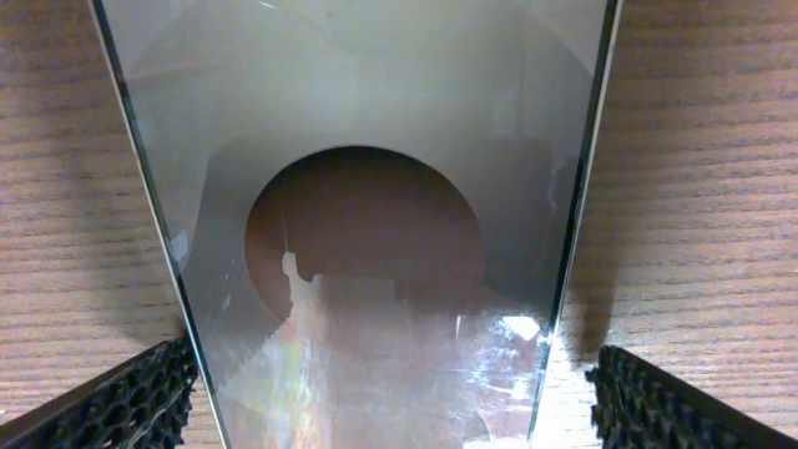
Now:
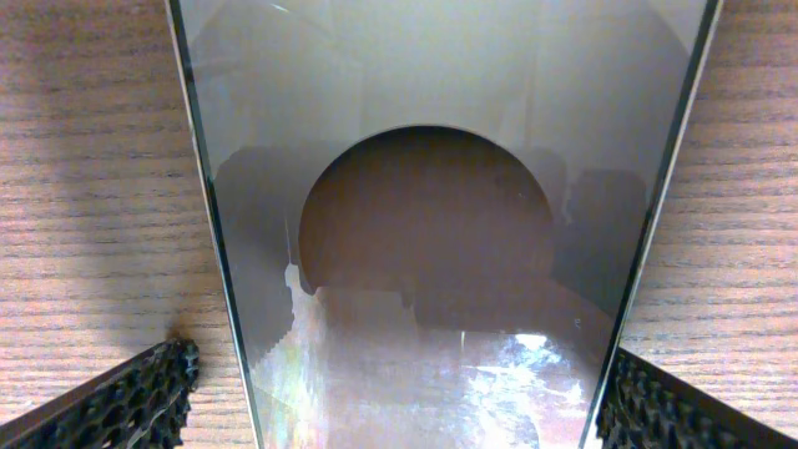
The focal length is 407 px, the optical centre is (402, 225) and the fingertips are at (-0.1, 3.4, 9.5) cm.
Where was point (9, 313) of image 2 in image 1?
[21, 312]
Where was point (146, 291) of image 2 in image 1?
[151, 286]
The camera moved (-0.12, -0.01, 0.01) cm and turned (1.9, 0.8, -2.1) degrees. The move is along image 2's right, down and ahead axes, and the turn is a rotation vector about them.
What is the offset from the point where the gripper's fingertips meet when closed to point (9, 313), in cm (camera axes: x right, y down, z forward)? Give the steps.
Match in image 1: (21, 312)
Lens distortion: small
Corrected for the turn = (21, 312) rotated by (-1.9, -0.8, 2.1) degrees = (4, 313)
Shift in x = 4 - 9 = -5 px, too small to triangulate
Depth by eye ≈ 9.1 cm
Right of the camera = (x - centre x) · depth / focal length = (9 - 402) · 9.1 / 407 = -8.8 cm
Down from the camera = (y - centre y) · depth / focal length = (313 - 225) · 9.1 / 407 = 2.0 cm
From the fingertips = (right, down, depth) - fingertips = (-8.8, 2.0, 9.1) - (-0.1, 3.4, 9.5) = (-8.7, -1.4, -0.4) cm
Would the fingertips close on that exact spot? no
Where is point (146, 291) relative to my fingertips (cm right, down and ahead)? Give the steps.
Match in image 1: (151, 286)
Lens distortion: small
Corrected for the turn = (151, 286) rotated by (-1.9, -0.8, 2.1) degrees = (139, 291)
Shift in x = 139 - 146 = -7 px, too small to triangulate
Depth by eye ≈ 8.8 cm
Right of the camera = (x - centre x) · depth / focal length = (146 - 402) · 8.8 / 407 = -5.5 cm
Down from the camera = (y - centre y) · depth / focal length = (291 - 225) · 8.8 / 407 = 1.4 cm
From the fingertips = (right, down, depth) - fingertips = (-5.5, 1.4, 8.8) - (-0.1, 3.4, 9.5) = (-5.4, -2.0, -0.7) cm
Would the fingertips close on that exact spot? no
